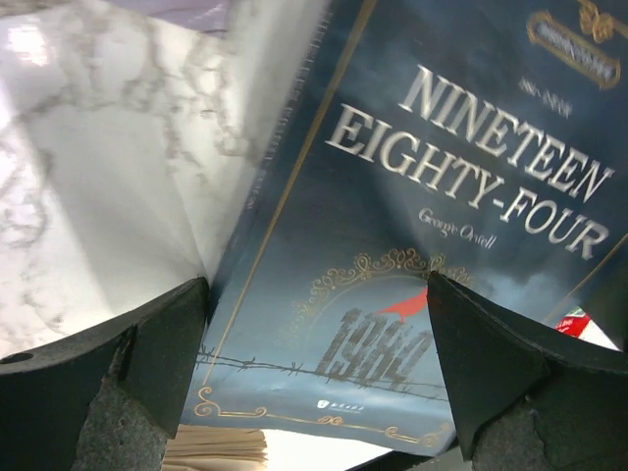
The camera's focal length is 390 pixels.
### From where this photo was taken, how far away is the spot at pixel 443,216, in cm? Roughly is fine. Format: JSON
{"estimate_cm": 14}

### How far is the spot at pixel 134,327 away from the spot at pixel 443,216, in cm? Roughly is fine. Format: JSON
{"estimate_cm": 10}

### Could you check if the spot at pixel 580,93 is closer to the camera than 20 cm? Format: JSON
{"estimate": true}

